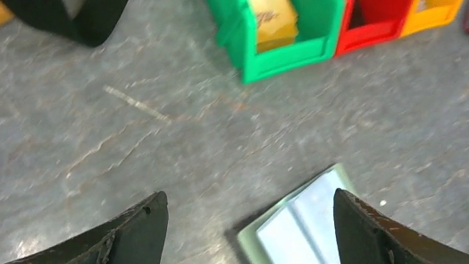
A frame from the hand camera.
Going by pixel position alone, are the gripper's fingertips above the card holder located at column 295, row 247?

yes

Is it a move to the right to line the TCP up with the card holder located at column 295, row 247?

yes

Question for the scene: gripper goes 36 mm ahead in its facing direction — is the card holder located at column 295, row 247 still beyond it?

yes

